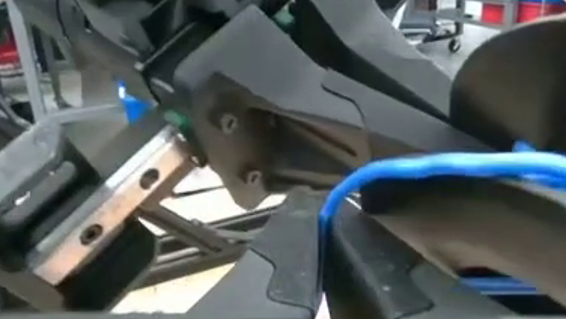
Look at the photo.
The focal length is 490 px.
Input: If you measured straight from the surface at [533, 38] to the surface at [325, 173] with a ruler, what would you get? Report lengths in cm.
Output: ~6.0 cm.
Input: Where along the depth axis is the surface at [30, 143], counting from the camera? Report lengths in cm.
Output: ~10.9 cm.
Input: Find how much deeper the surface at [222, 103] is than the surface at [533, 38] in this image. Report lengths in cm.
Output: ~3.6 cm.
